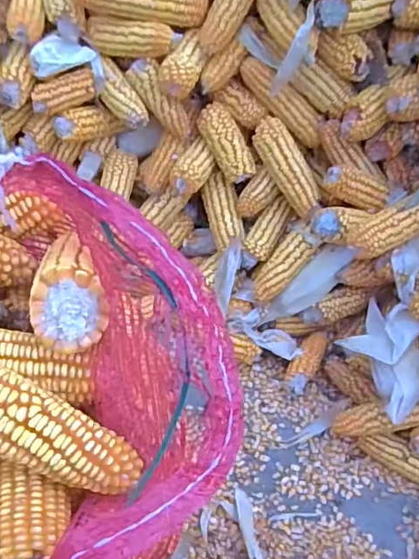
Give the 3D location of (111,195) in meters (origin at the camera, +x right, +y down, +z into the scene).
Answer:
(-0.057, -0.045, 0.325)

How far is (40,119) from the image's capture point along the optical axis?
843 millimetres

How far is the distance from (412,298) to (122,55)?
51.3cm

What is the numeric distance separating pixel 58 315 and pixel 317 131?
0.614 meters

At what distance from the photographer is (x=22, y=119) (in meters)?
0.838

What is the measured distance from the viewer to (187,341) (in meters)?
0.304

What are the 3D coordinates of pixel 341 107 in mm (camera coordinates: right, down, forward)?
(169, -217, 804)

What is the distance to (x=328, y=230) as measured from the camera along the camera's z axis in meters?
0.810

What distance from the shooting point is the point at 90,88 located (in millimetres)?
816

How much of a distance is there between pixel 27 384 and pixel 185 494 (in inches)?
4.33

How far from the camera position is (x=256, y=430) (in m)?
0.839

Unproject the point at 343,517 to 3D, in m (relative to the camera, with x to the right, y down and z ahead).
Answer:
(0.192, 0.344, 0.770)

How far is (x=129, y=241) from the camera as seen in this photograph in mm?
315

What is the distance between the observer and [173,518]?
0.858 ft

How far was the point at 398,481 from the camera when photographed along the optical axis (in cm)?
79.8

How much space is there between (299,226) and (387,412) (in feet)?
0.972

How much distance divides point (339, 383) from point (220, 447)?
600 mm
